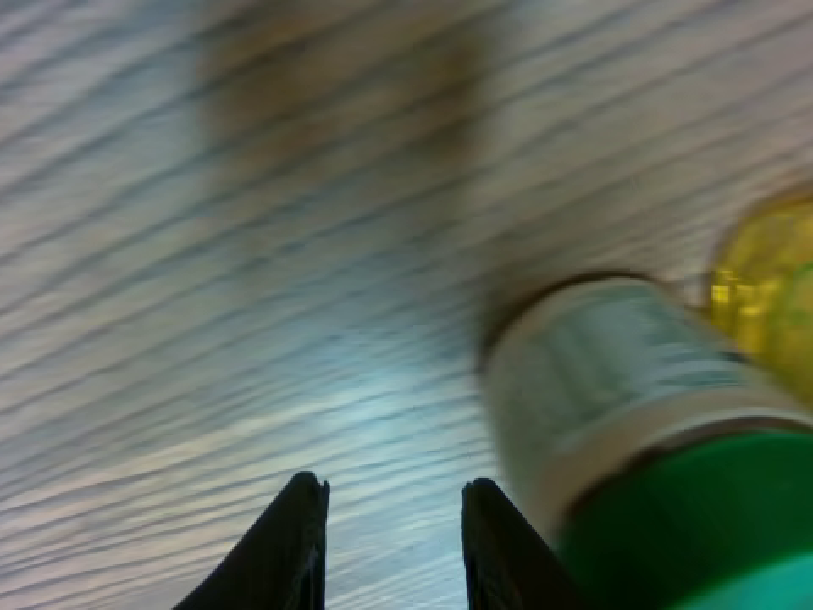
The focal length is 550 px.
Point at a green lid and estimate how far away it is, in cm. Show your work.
Pixel: (761, 499)
Edges: (726, 437), (755, 569)
Apparent size = sqrt((755 - 726)**2 + (569 - 437)**2) = 135 px
Real size ~ 2.1 cm
Distance = focal length * real size / apparent size = 550 * 2.1 / 135 = 8.6 cm
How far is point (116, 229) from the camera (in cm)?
12.7
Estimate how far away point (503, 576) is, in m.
0.065
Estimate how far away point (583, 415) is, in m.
0.110
